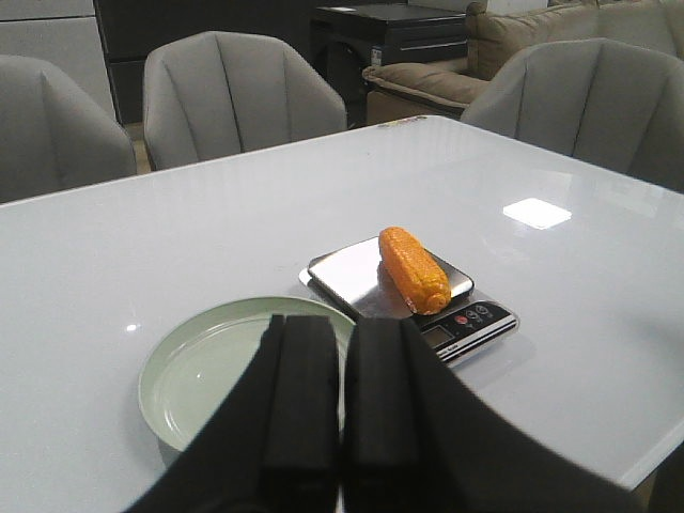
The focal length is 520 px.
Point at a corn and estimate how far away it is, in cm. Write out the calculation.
Location: (421, 282)
Edge pixels: (393, 281), (432, 257)
Size in the image = √((432 - 393)² + (281 - 257)²) = 46 px
Actual size ≈ 4.5 cm
Depth = focal length · actual size / size in the image = 520 · 4.5 / 46 = 50.9 cm
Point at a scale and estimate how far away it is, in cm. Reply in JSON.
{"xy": [350, 275], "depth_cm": 55.4}
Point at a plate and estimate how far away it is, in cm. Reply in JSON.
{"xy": [198, 362], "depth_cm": 47.5}
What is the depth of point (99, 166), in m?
1.04
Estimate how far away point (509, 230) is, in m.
0.72
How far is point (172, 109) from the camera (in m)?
1.13
